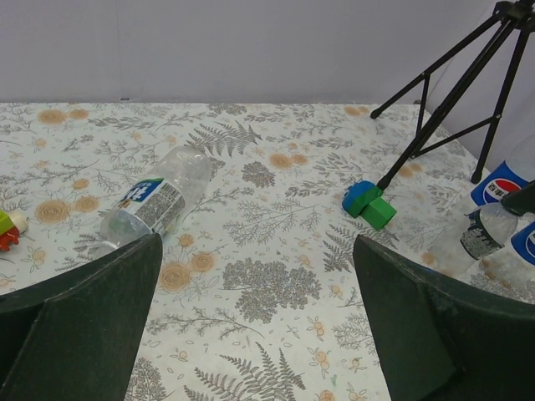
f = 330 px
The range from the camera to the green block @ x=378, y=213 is 20 inches.
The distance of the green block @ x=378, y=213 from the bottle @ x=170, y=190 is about 13 inches.
